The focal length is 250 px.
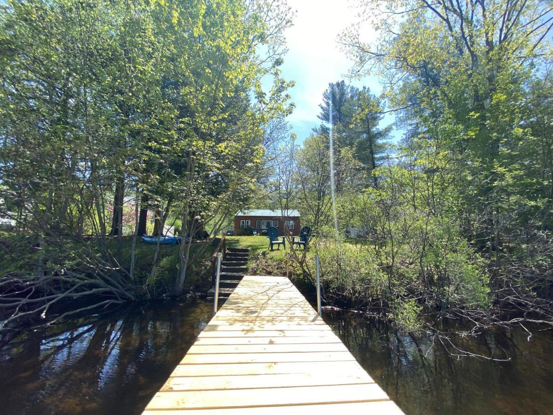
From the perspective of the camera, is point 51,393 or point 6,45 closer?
point 51,393

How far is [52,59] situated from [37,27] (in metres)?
0.67

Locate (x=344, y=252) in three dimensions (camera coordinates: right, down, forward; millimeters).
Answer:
(2031, 1342, 7473)

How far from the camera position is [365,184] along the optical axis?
10312 millimetres

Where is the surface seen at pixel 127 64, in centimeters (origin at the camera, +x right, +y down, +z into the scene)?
(-391, -375, 656)

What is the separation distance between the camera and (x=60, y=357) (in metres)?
4.80

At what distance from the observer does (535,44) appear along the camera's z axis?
8570mm

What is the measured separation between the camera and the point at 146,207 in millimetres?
7969

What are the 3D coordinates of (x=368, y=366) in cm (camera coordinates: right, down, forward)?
(174, 301, 475)

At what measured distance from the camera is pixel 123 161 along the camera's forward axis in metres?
6.89

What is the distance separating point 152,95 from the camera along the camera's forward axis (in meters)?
6.69

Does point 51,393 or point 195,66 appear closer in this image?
point 51,393

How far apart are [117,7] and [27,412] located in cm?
871

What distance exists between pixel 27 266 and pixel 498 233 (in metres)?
11.9

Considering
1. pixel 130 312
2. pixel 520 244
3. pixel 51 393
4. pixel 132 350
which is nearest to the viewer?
pixel 51 393

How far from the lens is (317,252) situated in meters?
7.14

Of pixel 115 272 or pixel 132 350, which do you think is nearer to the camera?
pixel 132 350

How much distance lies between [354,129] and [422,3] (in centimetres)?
938

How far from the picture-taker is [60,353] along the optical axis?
4.92m

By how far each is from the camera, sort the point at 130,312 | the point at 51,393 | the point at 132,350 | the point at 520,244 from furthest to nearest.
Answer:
the point at 130,312
the point at 520,244
the point at 132,350
the point at 51,393

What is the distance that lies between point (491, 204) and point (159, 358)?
8.29 meters

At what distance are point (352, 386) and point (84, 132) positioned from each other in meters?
7.47

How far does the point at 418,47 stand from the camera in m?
10.2
